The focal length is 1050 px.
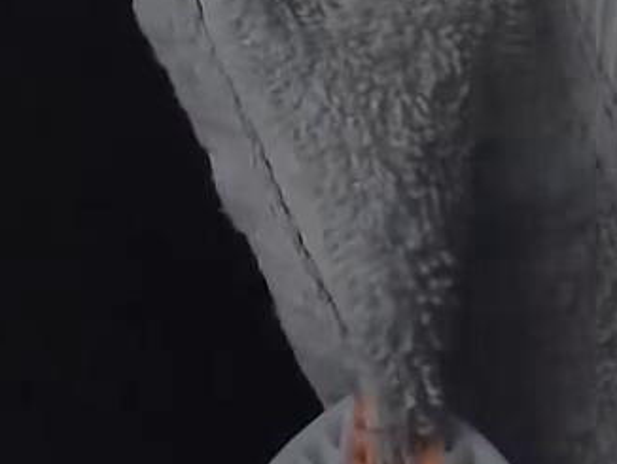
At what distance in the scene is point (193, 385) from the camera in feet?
0.429

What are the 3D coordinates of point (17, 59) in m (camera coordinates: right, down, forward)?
(-0.042, -0.025, 0.142)

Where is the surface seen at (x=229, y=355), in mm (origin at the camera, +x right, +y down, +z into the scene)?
(-10, 16, 133)

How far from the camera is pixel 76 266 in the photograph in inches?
5.30

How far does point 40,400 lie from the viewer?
0.426 ft

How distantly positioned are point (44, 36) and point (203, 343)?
5.0 cm

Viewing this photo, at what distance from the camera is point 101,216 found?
0.136 m

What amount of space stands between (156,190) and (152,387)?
0.086ft

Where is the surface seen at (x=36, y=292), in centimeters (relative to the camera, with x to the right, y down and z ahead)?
(-3.6, 0.8, 13.4)

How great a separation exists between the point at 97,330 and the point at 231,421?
21 mm

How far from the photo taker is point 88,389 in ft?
0.427

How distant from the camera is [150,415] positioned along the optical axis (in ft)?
0.425

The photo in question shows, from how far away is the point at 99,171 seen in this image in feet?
0.453

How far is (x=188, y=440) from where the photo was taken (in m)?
0.129

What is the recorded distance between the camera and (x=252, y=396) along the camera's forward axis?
0.435 ft
